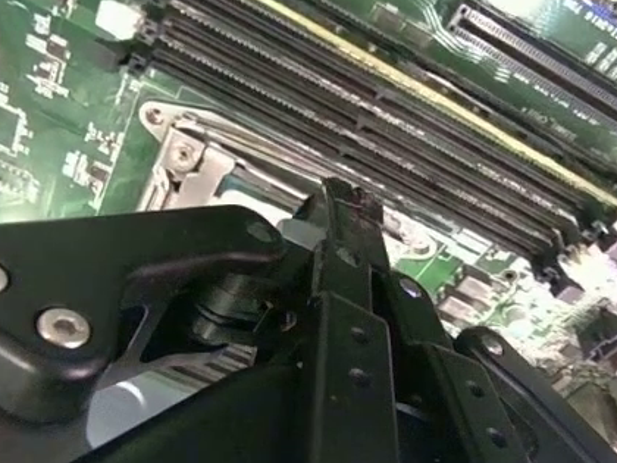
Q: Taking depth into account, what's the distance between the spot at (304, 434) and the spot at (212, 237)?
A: Around 43 millimetres.
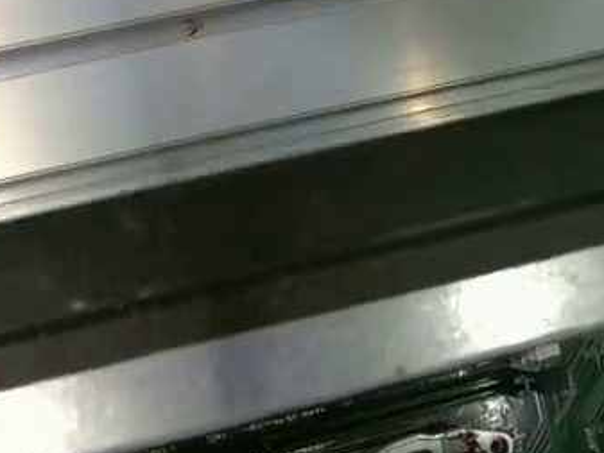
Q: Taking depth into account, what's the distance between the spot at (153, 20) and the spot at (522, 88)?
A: Around 123 millimetres.
